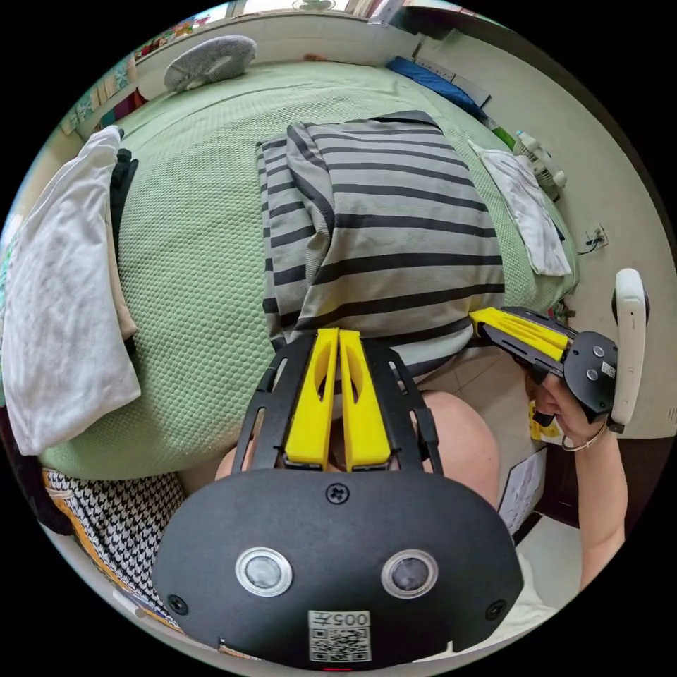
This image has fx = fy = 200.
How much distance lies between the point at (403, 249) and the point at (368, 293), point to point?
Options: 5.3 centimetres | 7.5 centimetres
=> 5.3 centimetres
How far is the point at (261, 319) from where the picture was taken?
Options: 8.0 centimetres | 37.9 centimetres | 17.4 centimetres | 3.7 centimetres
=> 17.4 centimetres
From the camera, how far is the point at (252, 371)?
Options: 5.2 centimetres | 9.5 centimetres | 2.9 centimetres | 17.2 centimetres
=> 17.2 centimetres
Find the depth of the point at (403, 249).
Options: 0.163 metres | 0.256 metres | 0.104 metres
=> 0.163 metres
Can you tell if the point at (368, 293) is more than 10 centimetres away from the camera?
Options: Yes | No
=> Yes
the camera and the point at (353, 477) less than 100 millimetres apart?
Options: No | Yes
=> Yes
